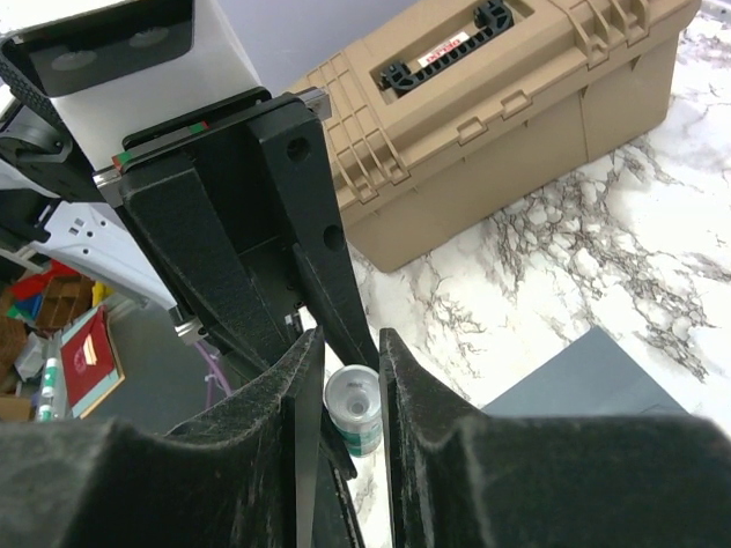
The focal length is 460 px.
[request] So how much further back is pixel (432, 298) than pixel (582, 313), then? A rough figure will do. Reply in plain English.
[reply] 4 inches.
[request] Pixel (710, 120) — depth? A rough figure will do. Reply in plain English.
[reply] It's roughly 21 inches from the lens.
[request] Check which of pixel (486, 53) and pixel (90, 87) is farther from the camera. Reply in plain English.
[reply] It would be pixel (486, 53).
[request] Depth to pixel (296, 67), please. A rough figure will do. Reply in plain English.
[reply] 28 inches.
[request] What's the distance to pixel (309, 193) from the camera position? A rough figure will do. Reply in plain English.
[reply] Pixel (309, 193) sits about 6 inches away.
